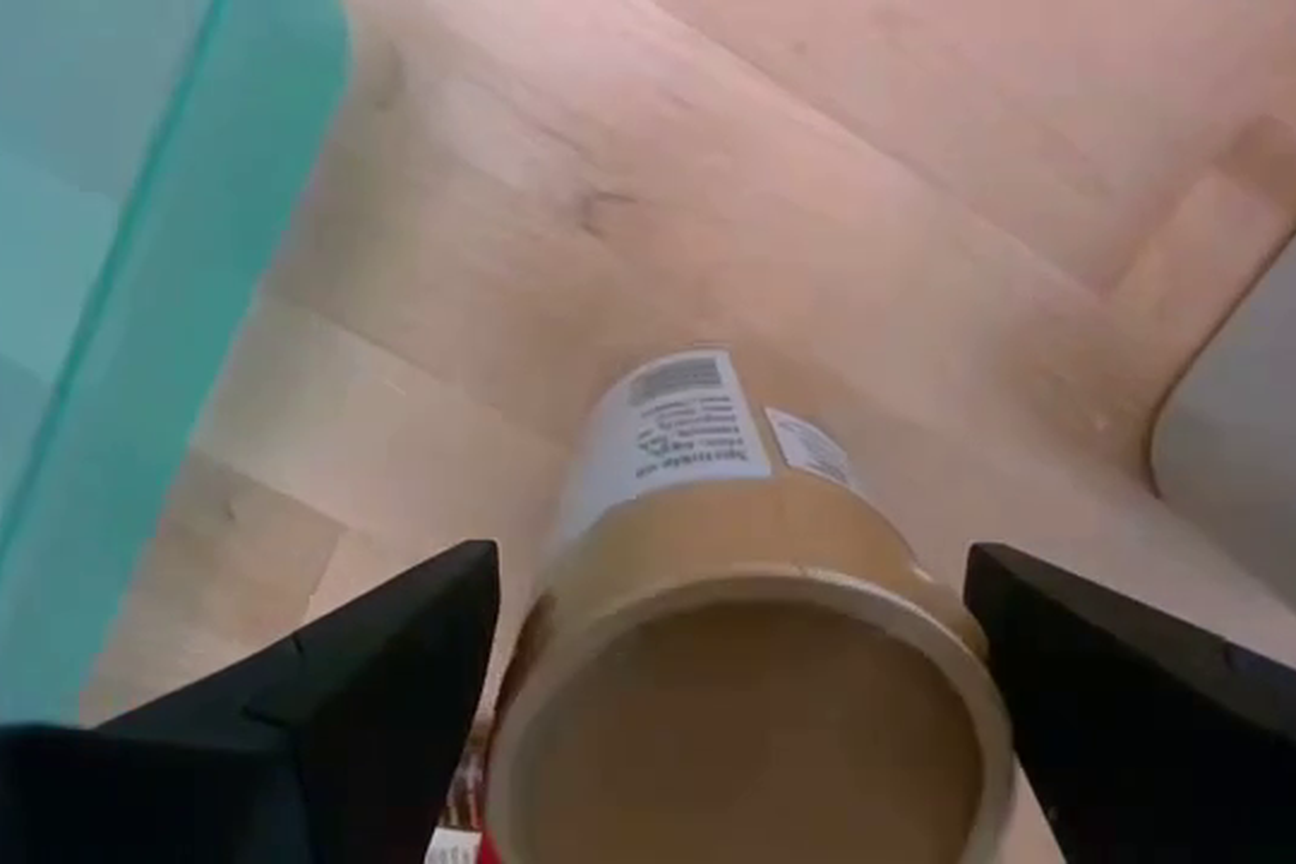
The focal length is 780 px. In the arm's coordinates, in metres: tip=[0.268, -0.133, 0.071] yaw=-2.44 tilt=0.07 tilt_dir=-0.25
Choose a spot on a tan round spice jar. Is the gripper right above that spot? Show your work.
Tan round spice jar: at (733, 646)
Going straight down, the gripper lands at: (735, 567)
Error right in the image ≈ -0.002 m
Error up in the image ≈ 0.003 m
Image right, in the arm's axes = (cos(yaw), sin(yaw)) = (cos(-2.44), sin(-2.44)) = (-0.764, -0.645)
Image up, in the arm's axes = (-sin(yaw), cos(yaw)) = (0.645, -0.764)
Move = error right × image right + error up × image up = -0.002 × (-0.764, -0.645) + 0.003 × (0.645, -0.764) = (0.003, -0.001) m
New position = tip + move = (0.268, -0.133) + (0.003, -0.001) = (0.271, -0.134) m
Distance to move = √(0.003² + (-0.001)²) = 0.003 m
Lined up (within 0.02 m)? 0.003 < 0.02, so yes
